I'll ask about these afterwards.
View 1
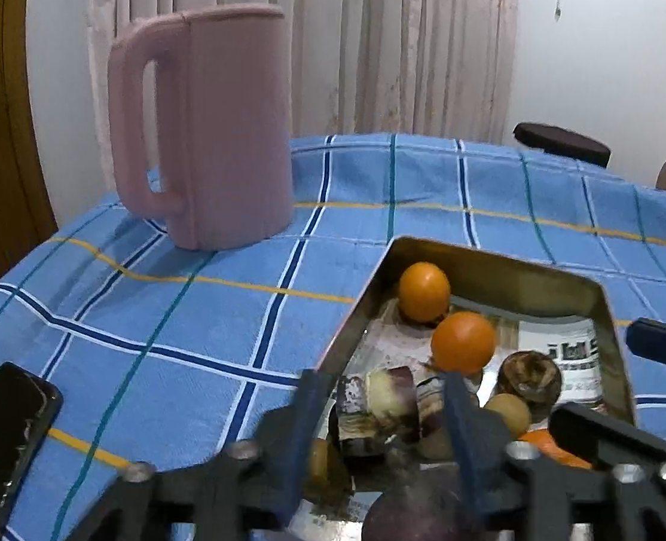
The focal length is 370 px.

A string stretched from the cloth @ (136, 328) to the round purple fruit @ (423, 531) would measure 8.8 inches.
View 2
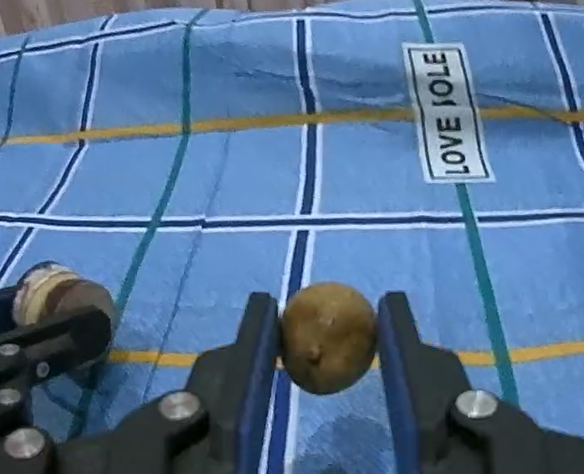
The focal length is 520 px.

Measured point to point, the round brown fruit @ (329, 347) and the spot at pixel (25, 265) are 7.4 inches apart.
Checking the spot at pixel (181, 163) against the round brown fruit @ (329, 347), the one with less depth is the round brown fruit @ (329, 347).
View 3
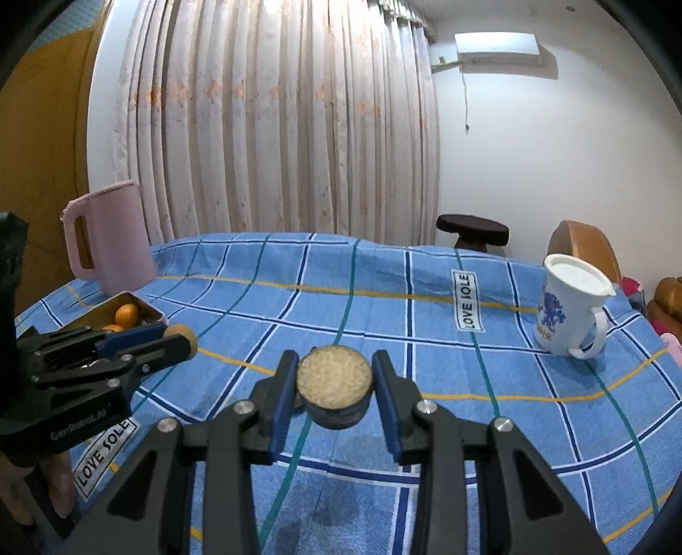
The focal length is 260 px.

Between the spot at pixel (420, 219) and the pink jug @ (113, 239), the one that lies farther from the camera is the spot at pixel (420, 219).
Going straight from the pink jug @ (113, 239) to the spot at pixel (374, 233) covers 66.7 inches.
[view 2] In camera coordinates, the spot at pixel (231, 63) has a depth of 11.8 inches.
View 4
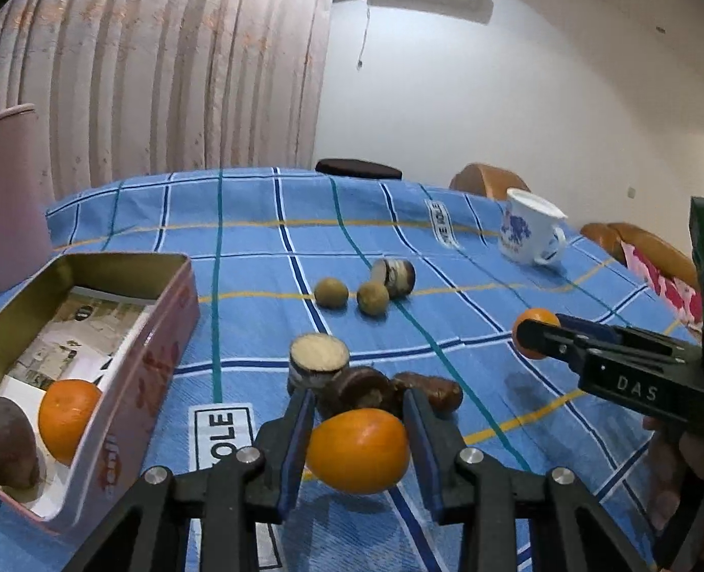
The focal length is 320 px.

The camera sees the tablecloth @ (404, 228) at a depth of 17.0 inches.
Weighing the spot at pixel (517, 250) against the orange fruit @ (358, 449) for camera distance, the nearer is the orange fruit @ (358, 449).
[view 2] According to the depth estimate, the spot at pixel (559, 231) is 8.3 inches from the camera.
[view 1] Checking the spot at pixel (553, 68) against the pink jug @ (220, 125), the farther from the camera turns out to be the spot at pixel (553, 68).
